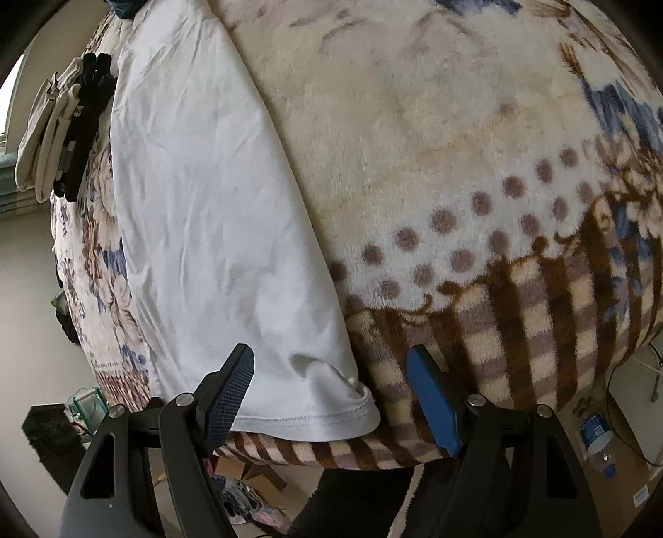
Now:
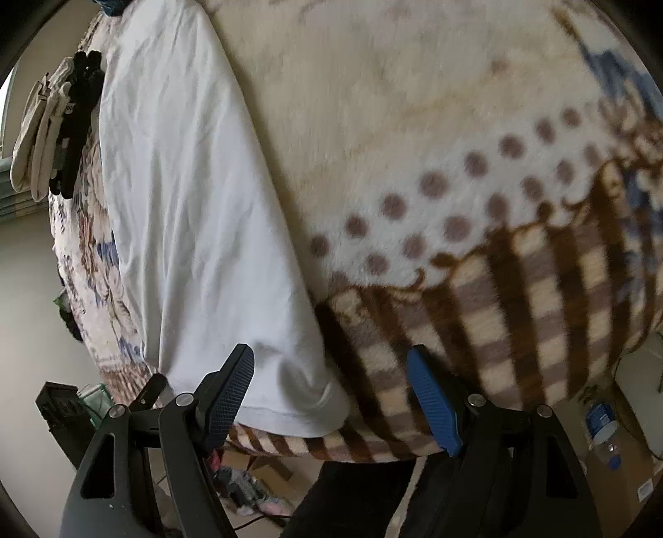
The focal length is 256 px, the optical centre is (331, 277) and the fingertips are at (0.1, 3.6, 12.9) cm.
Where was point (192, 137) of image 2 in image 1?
[214, 155]
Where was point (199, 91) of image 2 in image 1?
[221, 110]
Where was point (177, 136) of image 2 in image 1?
[197, 152]
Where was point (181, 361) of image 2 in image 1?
[194, 372]
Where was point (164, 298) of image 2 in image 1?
[181, 310]
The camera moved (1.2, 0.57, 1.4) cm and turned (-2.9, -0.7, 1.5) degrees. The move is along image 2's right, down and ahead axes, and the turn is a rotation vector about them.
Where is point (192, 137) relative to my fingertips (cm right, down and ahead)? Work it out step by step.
In image 1: (214, 155)
Lens distortion: too large to triangulate
Depth by eye ≈ 15.1 cm
Right of the camera ≈ -10.5 cm
Down from the camera ≈ -10.6 cm
From the fingertips = (right, down, depth) - fingertips = (-10.5, -10.6, 15.1) - (0.1, 3.6, 12.9) = (-10.6, -14.2, 2.2) cm
Would closing now pinch that exact spot? no
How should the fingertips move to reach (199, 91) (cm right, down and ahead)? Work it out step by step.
In image 1: (221, 110)
Lens distortion: too large to triangulate
Depth by eye ≈ 14.0 cm
Right of the camera ≈ -10.3 cm
Down from the camera ≈ -14.5 cm
From the fingertips = (right, down, depth) - fingertips = (-10.3, -14.5, 14.0) - (0.1, 3.6, 12.9) = (-10.4, -18.1, 1.1) cm
Would closing now pinch that exact spot? no
